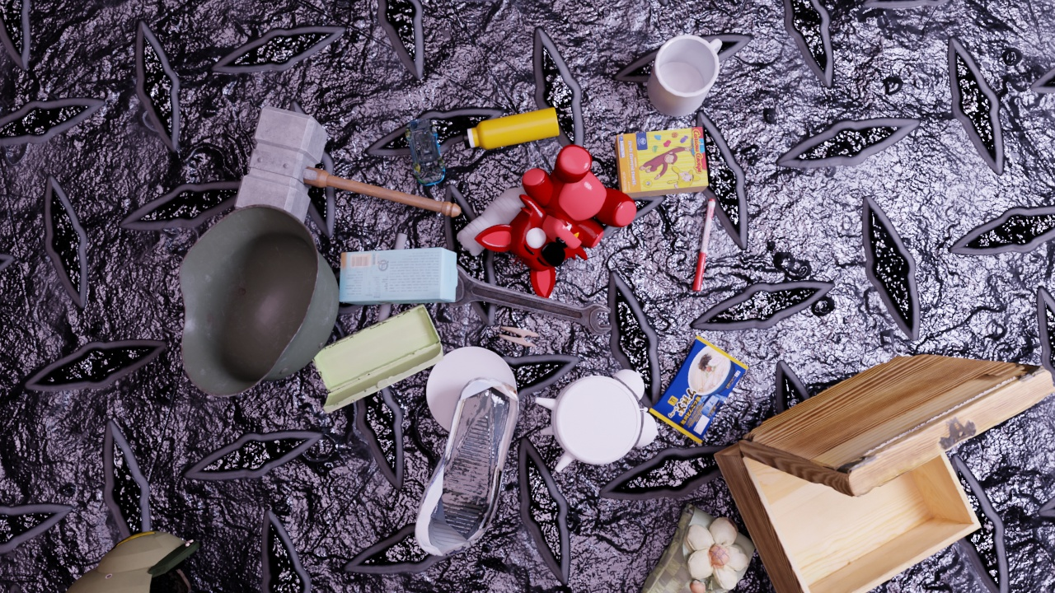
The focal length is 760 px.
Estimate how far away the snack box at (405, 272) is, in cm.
110.5
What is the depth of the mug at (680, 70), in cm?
112.0
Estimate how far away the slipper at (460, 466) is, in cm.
109.8
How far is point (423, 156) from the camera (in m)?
1.138
